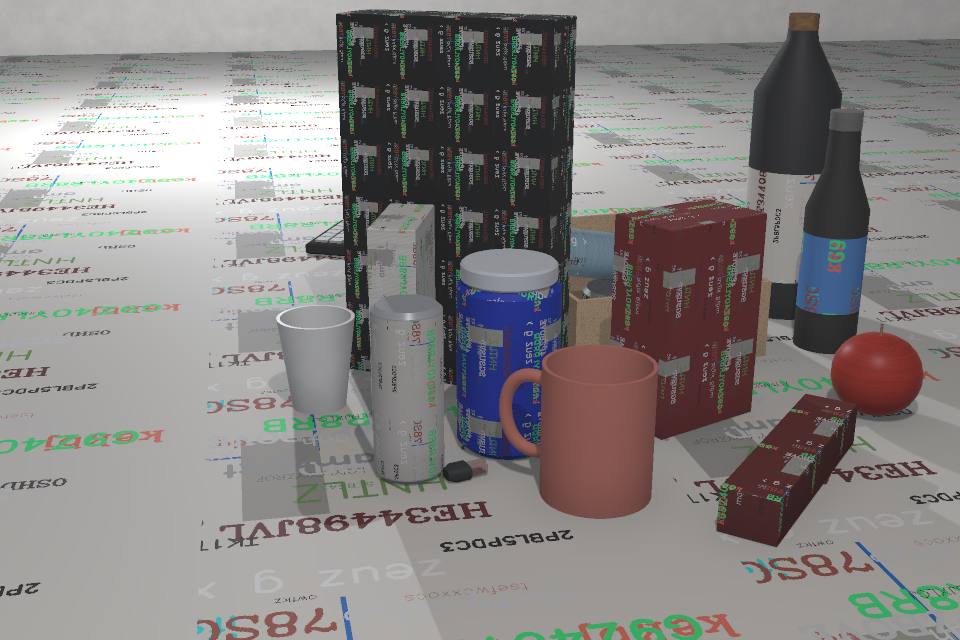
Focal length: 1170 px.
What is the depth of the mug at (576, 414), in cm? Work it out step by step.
Actual size ≈ 12.5 cm
Opposite edges: (572, 514), (580, 345)
Apparent size = √((580 − 572)² + (514 − 345)²) = 169 px
Distance = focal length × actual size / apparent size = 1170 × 12.5 / 169 = 86.5 cm
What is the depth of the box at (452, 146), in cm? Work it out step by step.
Actual size ≈ 32.6 cm
Opposite edges: (446, 383), (456, 12)
Apparent size = √((456 − 446)² + (383 − 12)²) = 371 px
Distance = focal length × actual size / apparent size = 1170 × 32.6 / 371 = 102.8 cm
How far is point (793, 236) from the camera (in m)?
1.205
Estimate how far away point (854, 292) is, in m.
1.120
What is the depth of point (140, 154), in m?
2.121
